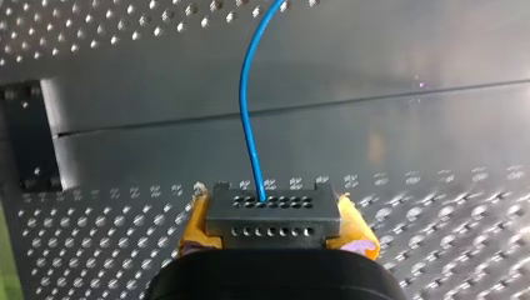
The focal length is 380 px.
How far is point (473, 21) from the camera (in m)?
0.225
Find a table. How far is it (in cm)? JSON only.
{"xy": [438, 249], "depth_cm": 25.4}
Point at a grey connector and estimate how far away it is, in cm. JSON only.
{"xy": [273, 209], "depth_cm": 11.6}
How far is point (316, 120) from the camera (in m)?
0.262
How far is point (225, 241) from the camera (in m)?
0.115
